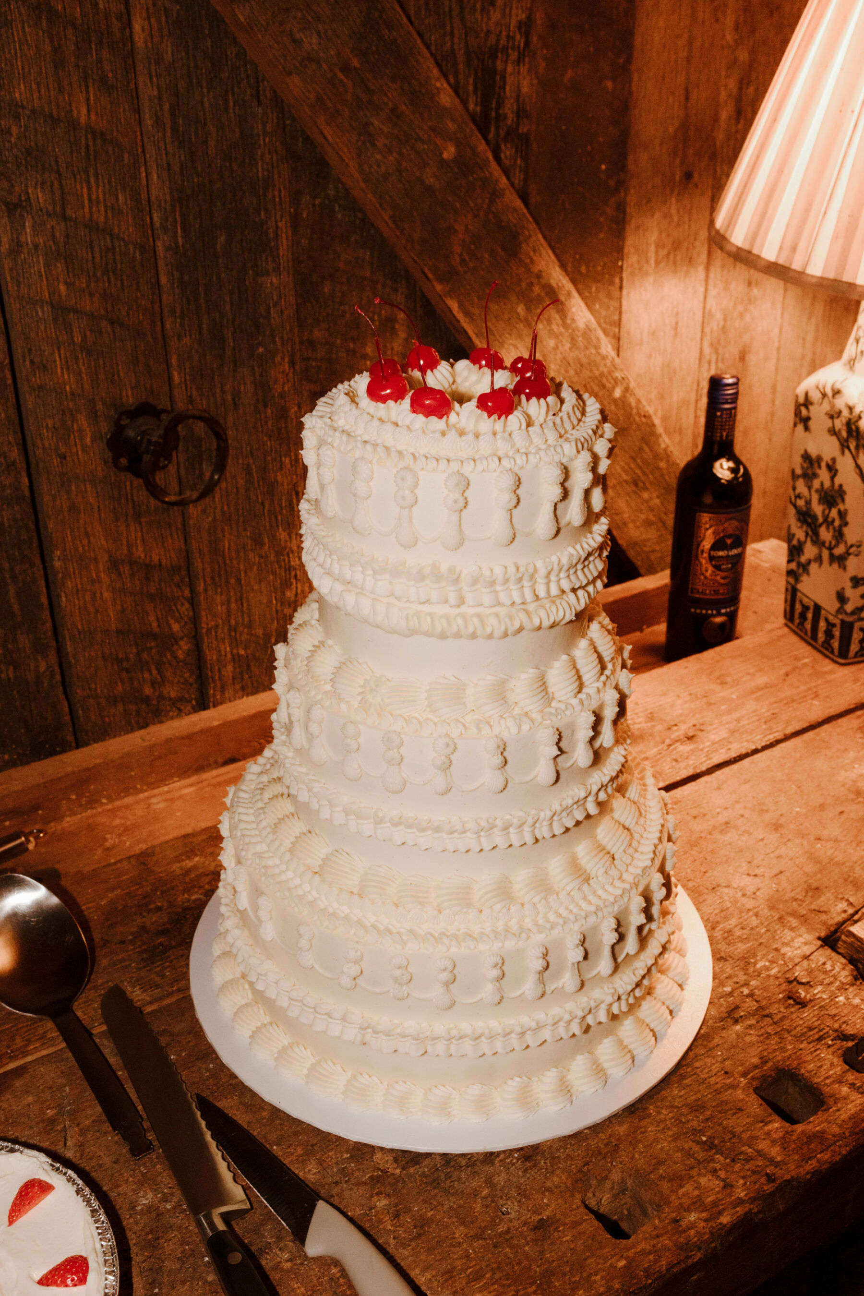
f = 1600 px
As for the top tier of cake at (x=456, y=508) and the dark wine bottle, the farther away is the dark wine bottle.
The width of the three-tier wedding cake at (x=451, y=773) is 245 millimeters.
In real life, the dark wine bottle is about 266 millimeters long.
